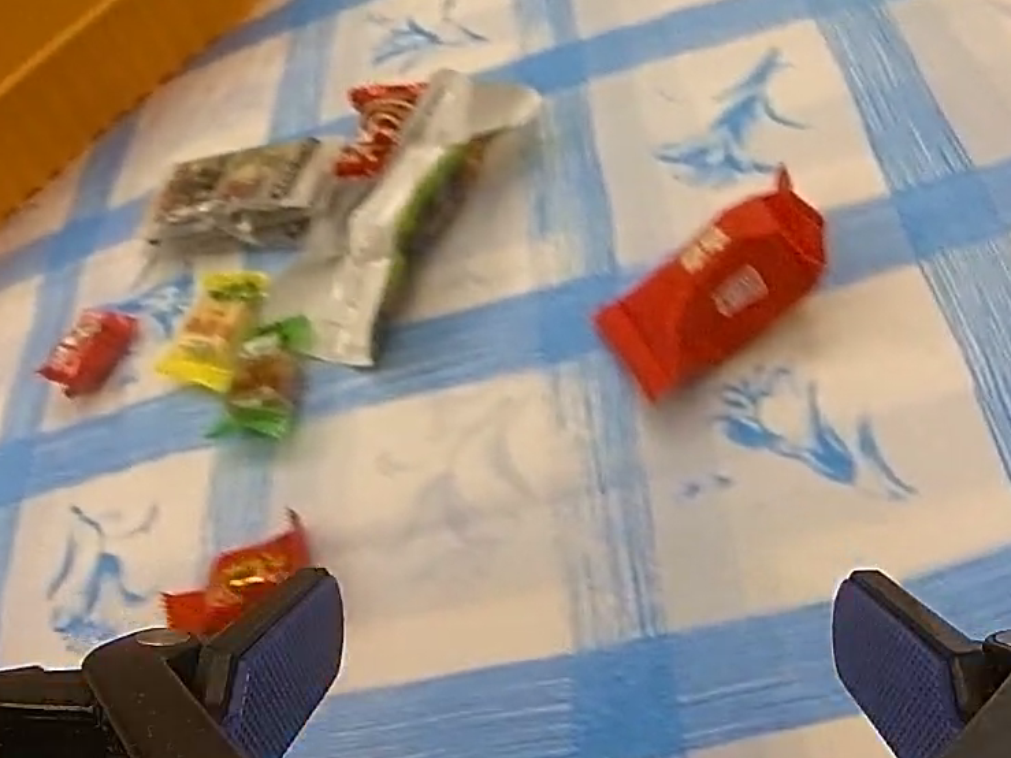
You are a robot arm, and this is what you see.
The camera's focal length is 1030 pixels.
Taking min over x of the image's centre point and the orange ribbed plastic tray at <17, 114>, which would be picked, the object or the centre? the object
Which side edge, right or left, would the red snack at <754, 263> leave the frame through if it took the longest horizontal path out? left
